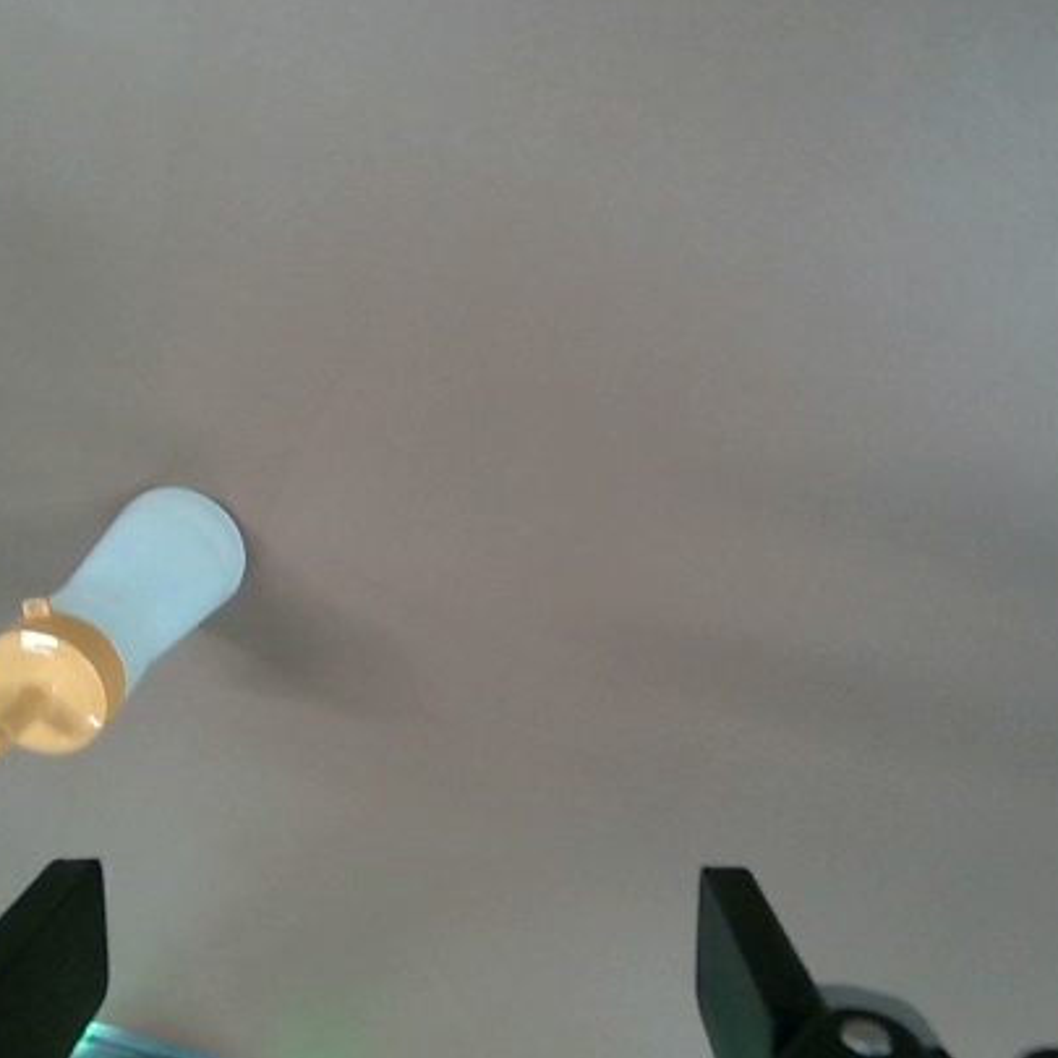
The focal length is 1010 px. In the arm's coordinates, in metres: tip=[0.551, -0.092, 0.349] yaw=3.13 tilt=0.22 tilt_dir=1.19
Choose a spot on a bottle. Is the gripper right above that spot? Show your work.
Bottle: at (165, 565)
Where the gripper would land: (502, 417)
Offset right in the picture: about -0.150 m
Offset up in the picture: about -0.054 m
Picture right, in the arm's axes = (cos(yaw), sin(yaw)) = (cos(3.13), sin(3.13)) = (-1.000, 0.012)
Picture up, in the arm's axes = (-sin(yaw), cos(yaw)) = (-0.012, -1.000)
Move = offset right * picture right + offset up * picture up = -0.150 * (-1.000, 0.012) + (-0.054) * (-0.012, -1.000) = (0.151, 0.052) m
Target = tip + move = (0.551, -0.092) + (0.151, 0.052) = (0.702, -0.040) m
Distance to move = sqrt(0.151^2 + 0.052^2) = 0.160 m
Lined up (within 0.02 m)? 0.160 >= 0.02, so no
